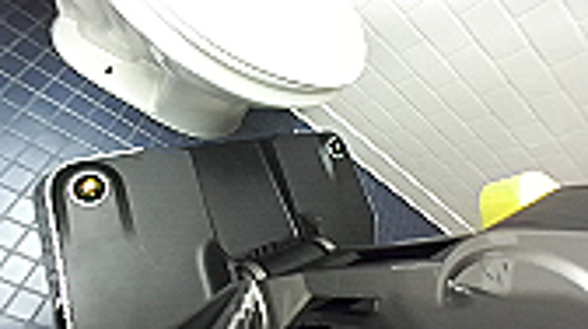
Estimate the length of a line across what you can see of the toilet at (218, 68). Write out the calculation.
Real size ≈ 61.4 cm
Endpoints: (75, 68), (362, 68)
Size in the image = 362 − 75 = 287 px
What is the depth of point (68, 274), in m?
0.443
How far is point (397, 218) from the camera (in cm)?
125.8
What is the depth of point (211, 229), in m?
0.577
